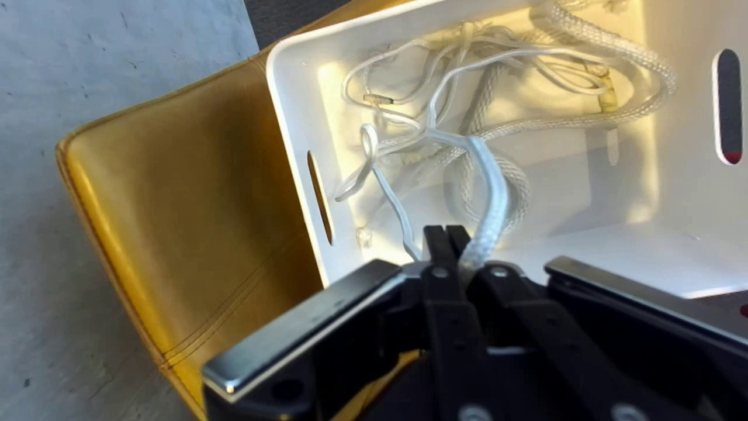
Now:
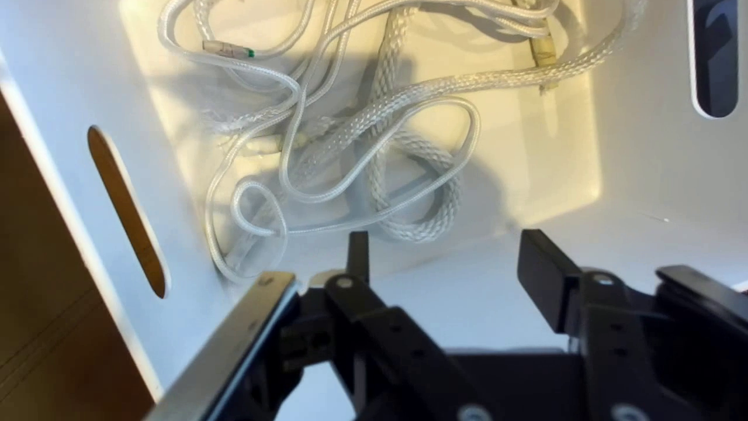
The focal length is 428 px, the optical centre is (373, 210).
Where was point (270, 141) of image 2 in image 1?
[398, 157]
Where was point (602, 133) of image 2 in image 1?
[657, 165]
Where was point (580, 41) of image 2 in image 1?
[645, 91]
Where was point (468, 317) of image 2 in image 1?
hidden
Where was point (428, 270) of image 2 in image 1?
[501, 256]
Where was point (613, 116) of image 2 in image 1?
[665, 153]
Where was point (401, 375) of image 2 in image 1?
on the gripper
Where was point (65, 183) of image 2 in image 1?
[302, 184]
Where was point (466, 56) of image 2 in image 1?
[543, 104]
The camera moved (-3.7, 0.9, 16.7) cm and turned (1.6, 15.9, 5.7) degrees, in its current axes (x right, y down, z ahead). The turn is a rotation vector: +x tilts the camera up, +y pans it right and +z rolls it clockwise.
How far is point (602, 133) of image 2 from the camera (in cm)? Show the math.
In image 1: (657, 165)
Lens distortion: small
Corrected for the turn = (657, 165) rotated by (-1.6, -15.9, -5.7) degrees = (505, 163)
Shift in x = 505 - 602 = -97 px
Pixels from centre = 505 - 373 = 132 px
Depth = (focal length * move right - pixels from centre * move ahead) / shift = (428 * (-3.7) - 132 * 16.7) / (-97) = (-1583.6 - 2204.4) / (-97) = -3788 / (-97) = 39.1 cm
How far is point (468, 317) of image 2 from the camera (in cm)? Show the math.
In image 1: hidden, so can't triangulate
Estimated depth ~ 34.6 cm
